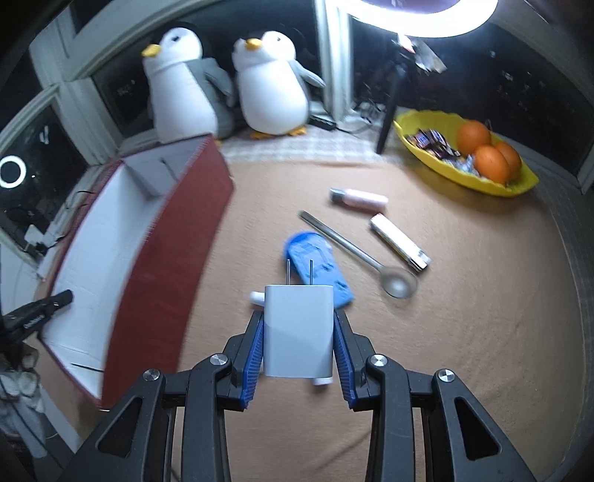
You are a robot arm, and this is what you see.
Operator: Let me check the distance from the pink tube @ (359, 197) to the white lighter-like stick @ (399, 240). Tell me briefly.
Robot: 7.2 centimeters or so.
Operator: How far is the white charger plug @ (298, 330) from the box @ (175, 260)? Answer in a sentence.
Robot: It's about 15.6 centimeters.
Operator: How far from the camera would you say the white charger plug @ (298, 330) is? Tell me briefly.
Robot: Around 10.7 centimeters.
